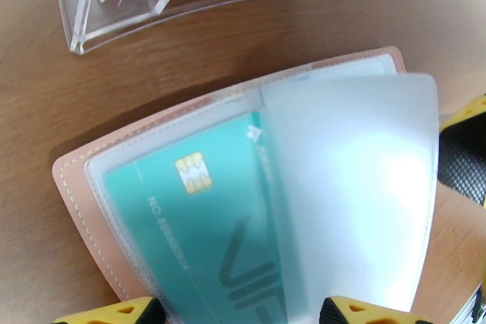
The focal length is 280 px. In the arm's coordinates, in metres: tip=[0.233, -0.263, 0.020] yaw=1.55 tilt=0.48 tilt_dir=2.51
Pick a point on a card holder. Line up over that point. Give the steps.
Card holder: at (73, 181)
Where the gripper would land: (244, 296)
Offset right in the image ≈ -0.059 m
Offset up in the image ≈ 0.046 m
Image right, in the arm's axes = (cos(yaw), sin(yaw)) = (cos(1.55), sin(1.55)) = (0.021, 1.000)
Image up, in the arm's axes = (-sin(yaw), cos(yaw)) = (-1.000, 0.021)
Move = offset right × image right + offset up × image up = -0.059 × (0.021, 1.000) + 0.046 × (-1.000, 0.021) = (-0.047, -0.058) m
New position = tip + move = (0.233, -0.263) + (-0.047, -0.058) = (0.186, -0.321) m
Distance to move = √((-0.047)² + (-0.058)²) = 0.075 m
Lined up before the move (within 0.02 m)? 0.075 ≥ 0.02, so no
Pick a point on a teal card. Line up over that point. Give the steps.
Teal card: at (192, 227)
Where the gripper would land: (244, 296)
Offset right in the image ≈ -0.018 m
Offset up in the image ≈ 0.030 m
Image right, in the arm's axes = (cos(yaw), sin(yaw)) = (cos(1.55), sin(1.55)) = (0.021, 1.000)
Image up, in the arm's axes = (-sin(yaw), cos(yaw)) = (-1.000, 0.021)
Move = offset right × image right + offset up × image up = -0.018 × (0.021, 1.000) + 0.030 × (-1.000, 0.021) = (-0.030, -0.017) m
New position = tip + move = (0.233, -0.263) + (-0.030, -0.017) = (0.203, -0.280) m
Distance to move = √((-0.030)² + (-0.017)²) = 0.034 m
Lined up before the move (within 0.02 m)? 0.034 ≥ 0.02, so no
